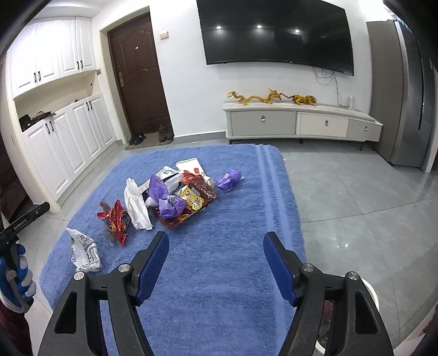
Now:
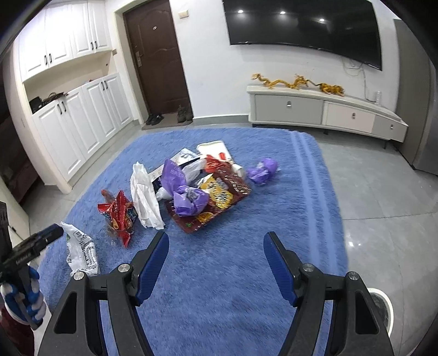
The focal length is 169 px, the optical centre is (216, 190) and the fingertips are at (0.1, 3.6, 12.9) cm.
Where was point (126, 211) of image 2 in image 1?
[122, 216]
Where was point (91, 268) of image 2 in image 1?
[94, 263]
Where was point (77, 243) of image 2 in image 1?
[80, 245]
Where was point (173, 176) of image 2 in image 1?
[157, 187]
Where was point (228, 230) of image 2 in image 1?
[202, 226]
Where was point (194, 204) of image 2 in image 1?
[174, 207]
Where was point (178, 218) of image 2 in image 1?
[163, 220]
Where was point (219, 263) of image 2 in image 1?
[196, 250]
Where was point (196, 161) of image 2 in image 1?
[176, 175]
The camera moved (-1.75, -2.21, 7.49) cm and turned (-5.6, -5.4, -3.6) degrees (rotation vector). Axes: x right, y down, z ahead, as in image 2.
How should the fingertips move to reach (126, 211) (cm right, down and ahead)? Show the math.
Match in image 1: (122, 216)
Lens distortion: too large to triangulate
Depth by eye: about 24.6 cm
Right of the camera: about -14.6 cm
Down from the camera: about 3.4 cm
Offset = (right, down, depth) - fingertips = (-14.6, 3.4, 24.6) - (0.1, 3.6, 12.9) = (-14.7, -0.2, 11.7) cm
Is that point where the fingertips would close? no
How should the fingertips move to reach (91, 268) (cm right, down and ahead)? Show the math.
Match in image 1: (94, 263)
Lens distortion: too large to triangulate
Depth by eye: about 18.5 cm
Right of the camera: about -19.3 cm
Down from the camera: about 12.0 cm
Offset = (right, down, depth) - fingertips = (-19.3, 12.0, 18.5) - (0.1, 3.6, 12.9) = (-19.4, 8.4, 5.6) cm
Is that point where the fingertips would close? no
